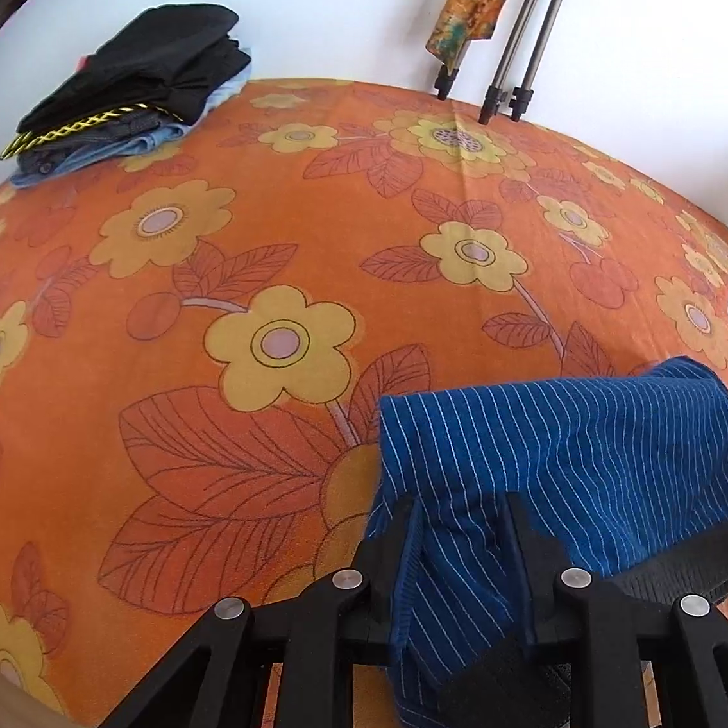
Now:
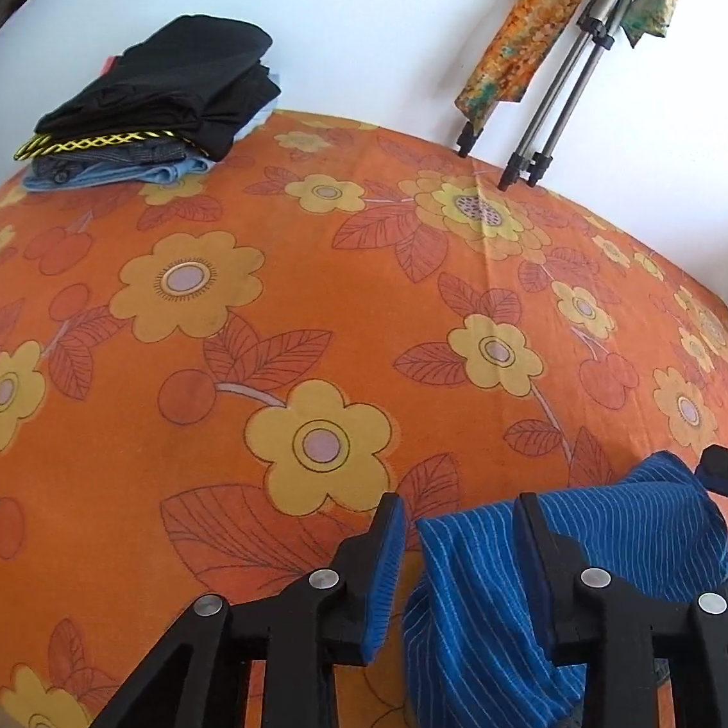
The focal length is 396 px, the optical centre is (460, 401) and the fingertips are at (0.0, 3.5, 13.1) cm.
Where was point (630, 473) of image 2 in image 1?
[635, 370]
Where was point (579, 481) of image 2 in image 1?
[573, 372]
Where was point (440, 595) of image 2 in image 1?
[395, 483]
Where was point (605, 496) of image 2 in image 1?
[606, 386]
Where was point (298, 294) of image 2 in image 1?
[266, 217]
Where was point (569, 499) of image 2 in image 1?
[562, 389]
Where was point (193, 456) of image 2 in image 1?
[153, 366]
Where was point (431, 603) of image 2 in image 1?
[385, 493]
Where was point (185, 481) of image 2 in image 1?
[143, 390]
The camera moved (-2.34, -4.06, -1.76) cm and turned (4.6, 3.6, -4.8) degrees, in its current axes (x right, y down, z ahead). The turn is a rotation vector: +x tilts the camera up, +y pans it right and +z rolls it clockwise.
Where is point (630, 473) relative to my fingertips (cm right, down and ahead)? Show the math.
In image 1: (635, 370)
Lens distortion: too large to triangulate
Estimated depth: about 23.9 cm
Right of the camera: about 11.1 cm
Down from the camera: about 4.7 cm
Offset = (right, down, depth) - fingertips = (11.1, 4.7, 23.9) - (0.0, 3.5, 13.1) = (11.1, 1.2, 10.8) cm
If I closed now, would that point be between the fingertips? no
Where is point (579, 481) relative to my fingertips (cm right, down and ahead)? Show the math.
In image 1: (573, 372)
Lens distortion: small
Corrected for the turn = (573, 372) rotated by (-4.6, -3.6, 4.8) degrees = (547, 412)
Shift in y = 412 - 481 = -69 px
Pixels from centre = 412 - 401 = 11 px
Depth = (focal length * move down - pixels from centre * move ahead) / shift = (396 * (-4.06) - 11 * (-1.76)) / (-69) = (-1607.76 - (-19.36)) / (-69) = -1588.4 / (-69) = 23.0 cm
Right of the camera: about 7.3 cm
Down from the camera: about 4.8 cm
Offset = (right, down, depth) - fingertips = (7.3, 4.8, 23.0) - (0.0, 3.5, 13.1) = (7.3, 1.3, 9.9) cm
If I closed now, would that point be between the fingertips? no
